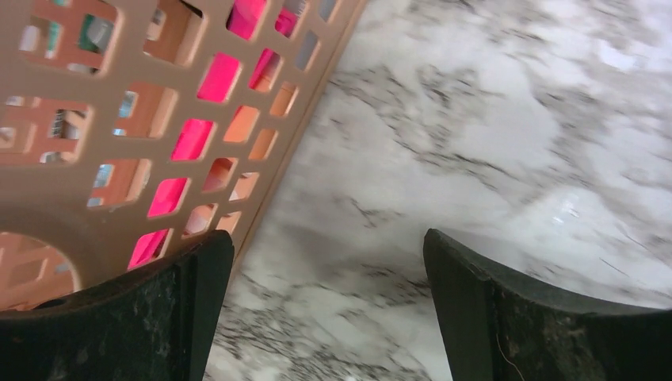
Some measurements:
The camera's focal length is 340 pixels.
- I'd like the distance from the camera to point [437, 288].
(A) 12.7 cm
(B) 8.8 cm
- A
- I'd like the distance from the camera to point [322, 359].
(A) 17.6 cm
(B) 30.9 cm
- A
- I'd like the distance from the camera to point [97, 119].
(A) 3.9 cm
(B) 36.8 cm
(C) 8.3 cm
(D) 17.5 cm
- C
